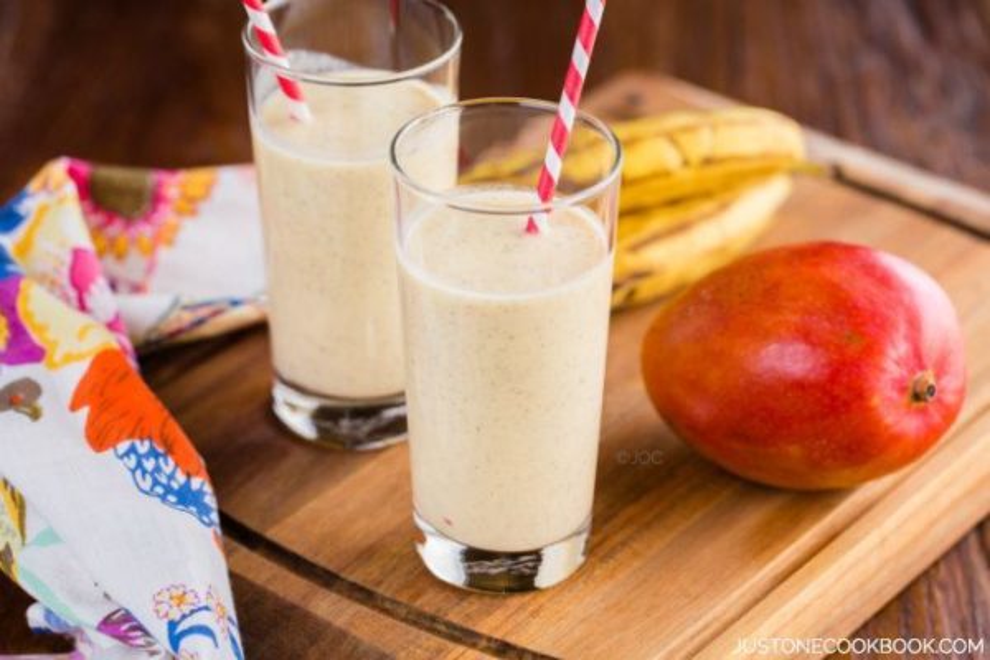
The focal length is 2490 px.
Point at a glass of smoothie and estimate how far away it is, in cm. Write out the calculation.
Pixel: (504, 337)
Endpoints: (504, 99), (504, 591)
Span in pixels = 591 - 99 = 492 px
Actual span ≈ 14.7 cm
Distance from the camera = focal length * actual span / span in pixels = 2490 * 14.7 / 492 = 74.4 cm
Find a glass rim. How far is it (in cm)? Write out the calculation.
Pixel: (502, 208)
Endpoints: (388, 154), (621, 162)
Span in pixels = sqrt((621 - 388)^2 + (162 - 154)^2) = 233 px
Actual span ≈ 6.7 cm
Distance from the camera = focal length * actual span / span in pixels = 2490 * 6.7 / 233 = 71.6 cm
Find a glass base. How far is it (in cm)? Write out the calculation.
Pixel: (500, 561)
Endpoints: (419, 555), (581, 563)
Span in pixels = sqrt((581 - 419)^2 + (563 - 555)^2) = 162 px
Actual span ≈ 5.1 cm
Distance from the camera = focal length * actual span / span in pixels = 2490 * 5.1 / 162 = 78.4 cm
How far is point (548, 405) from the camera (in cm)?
74.6
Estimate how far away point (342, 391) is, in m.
0.849
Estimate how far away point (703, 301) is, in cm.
80.8
